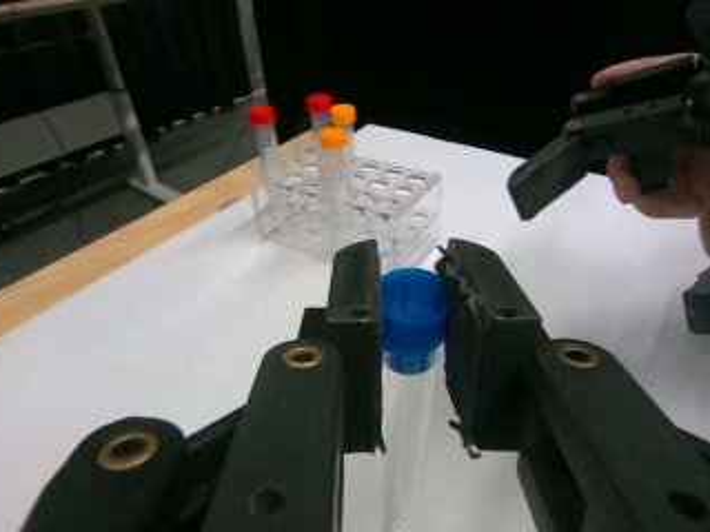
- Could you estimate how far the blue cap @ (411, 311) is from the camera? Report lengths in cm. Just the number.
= 9.1
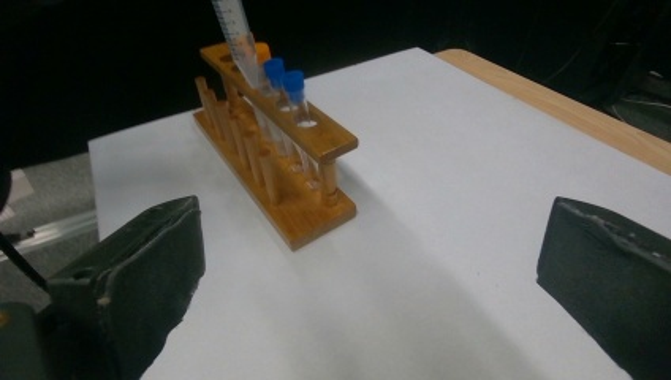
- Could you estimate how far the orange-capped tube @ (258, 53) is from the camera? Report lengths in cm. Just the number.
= 27.2
